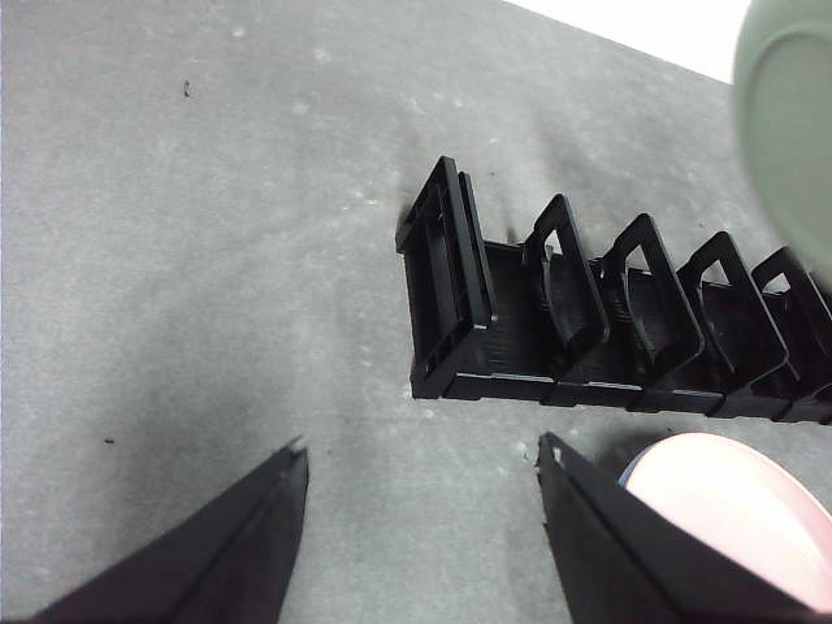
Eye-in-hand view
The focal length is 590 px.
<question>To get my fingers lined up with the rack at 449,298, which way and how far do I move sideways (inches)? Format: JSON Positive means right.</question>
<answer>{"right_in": 0.5}</answer>
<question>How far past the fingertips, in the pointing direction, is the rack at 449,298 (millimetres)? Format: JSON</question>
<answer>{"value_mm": 211}</answer>
